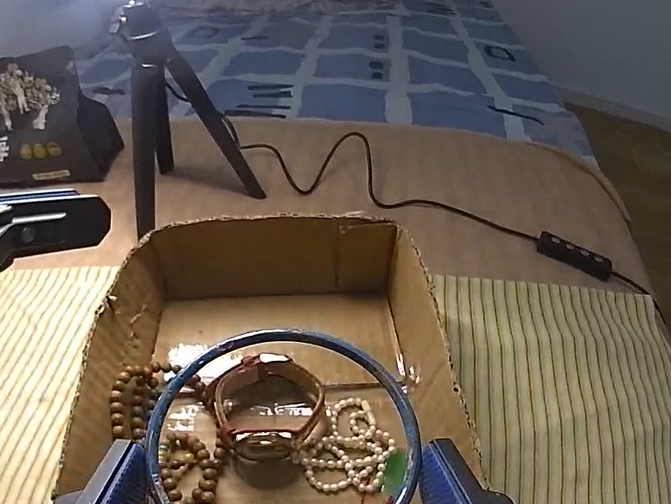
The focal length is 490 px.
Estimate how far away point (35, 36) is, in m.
0.802
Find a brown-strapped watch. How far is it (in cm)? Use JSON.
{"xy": [273, 437], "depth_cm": 23.4}
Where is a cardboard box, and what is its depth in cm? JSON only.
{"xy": [198, 283], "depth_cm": 32.0}
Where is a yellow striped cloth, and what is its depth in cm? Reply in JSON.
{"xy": [584, 412], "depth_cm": 25.0}
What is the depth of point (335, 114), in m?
0.547
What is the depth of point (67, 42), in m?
0.903
